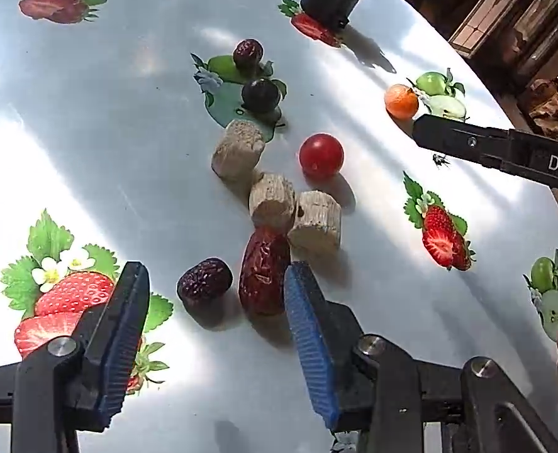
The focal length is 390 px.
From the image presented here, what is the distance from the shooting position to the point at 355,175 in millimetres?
281

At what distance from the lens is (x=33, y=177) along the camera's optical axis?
16.9 cm

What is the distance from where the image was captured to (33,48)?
7.98 inches

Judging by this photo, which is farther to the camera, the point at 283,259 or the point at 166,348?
the point at 283,259

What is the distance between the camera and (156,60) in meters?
0.248

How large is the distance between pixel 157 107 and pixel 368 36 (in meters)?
0.319

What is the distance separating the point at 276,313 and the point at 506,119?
37.9cm

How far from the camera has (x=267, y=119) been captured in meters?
0.269

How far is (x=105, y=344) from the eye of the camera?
7.8 cm

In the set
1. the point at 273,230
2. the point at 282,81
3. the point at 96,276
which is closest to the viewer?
the point at 96,276

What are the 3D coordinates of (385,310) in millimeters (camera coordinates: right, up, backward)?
(68, -54, -235)

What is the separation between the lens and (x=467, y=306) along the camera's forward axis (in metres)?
0.272

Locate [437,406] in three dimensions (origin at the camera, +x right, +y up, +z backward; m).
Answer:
(0.035, -0.040, -0.073)

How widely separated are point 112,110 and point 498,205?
37.2 cm

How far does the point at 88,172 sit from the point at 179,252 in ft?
0.215

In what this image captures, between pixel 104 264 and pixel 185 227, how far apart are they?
0.048m

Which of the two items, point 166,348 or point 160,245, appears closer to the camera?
point 166,348

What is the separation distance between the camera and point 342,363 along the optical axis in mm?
81

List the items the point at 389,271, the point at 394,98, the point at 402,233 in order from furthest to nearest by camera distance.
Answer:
the point at 394,98, the point at 402,233, the point at 389,271

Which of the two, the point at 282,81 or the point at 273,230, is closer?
the point at 273,230

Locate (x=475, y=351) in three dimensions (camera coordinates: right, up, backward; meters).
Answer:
(0.149, -0.097, -0.254)

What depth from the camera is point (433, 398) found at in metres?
0.073

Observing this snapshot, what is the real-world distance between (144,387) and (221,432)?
0.041 meters
